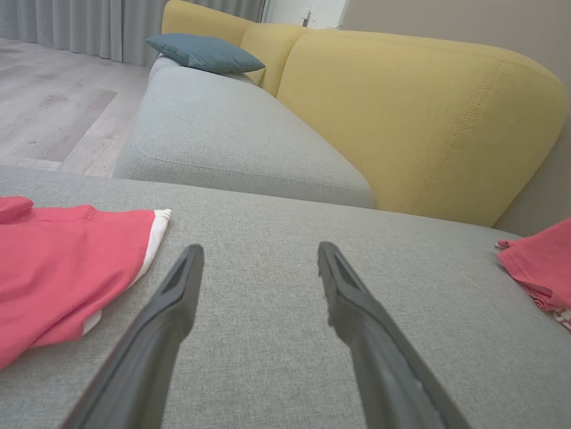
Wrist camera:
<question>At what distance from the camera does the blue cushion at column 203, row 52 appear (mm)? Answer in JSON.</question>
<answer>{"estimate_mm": 1433}</answer>
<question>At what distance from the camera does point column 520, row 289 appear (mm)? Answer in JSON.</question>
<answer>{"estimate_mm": 364}</answer>
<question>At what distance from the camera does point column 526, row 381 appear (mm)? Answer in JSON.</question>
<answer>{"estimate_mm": 234}</answer>
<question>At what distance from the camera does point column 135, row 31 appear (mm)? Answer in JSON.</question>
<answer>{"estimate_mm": 2934}</answer>
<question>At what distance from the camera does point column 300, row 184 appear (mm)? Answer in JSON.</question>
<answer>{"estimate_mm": 600}</answer>
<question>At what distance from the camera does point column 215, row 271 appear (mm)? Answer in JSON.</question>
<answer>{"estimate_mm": 231}</answer>
